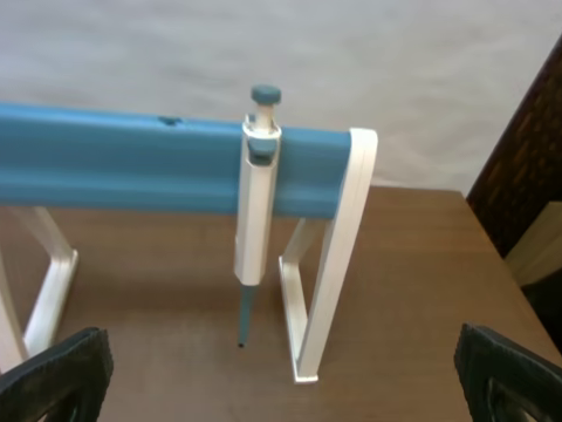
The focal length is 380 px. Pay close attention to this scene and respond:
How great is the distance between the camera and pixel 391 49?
53.2 cm

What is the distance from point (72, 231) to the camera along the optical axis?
51.8cm

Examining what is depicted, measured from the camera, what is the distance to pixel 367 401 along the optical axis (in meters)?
0.42

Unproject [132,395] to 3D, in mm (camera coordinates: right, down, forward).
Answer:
(-152, 189, 391)

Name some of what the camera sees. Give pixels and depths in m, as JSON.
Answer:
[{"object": "pipette", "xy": [252, 212], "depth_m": 0.275}]

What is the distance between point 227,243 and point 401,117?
33.7 cm

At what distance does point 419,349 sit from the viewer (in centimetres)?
47.9

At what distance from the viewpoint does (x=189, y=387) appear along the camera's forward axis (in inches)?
15.95

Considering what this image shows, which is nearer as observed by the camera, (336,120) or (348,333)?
(348,333)

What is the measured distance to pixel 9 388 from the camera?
6.6 cm

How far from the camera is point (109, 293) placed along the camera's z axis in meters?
0.47

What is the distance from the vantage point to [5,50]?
1.560 feet

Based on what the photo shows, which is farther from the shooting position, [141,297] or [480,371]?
[141,297]

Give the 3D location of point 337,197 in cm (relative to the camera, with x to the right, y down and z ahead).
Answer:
(4.5, -1.1, 30.7)

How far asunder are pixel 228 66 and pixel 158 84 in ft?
0.33

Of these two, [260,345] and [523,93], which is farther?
[523,93]

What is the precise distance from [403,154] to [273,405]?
17.87 inches
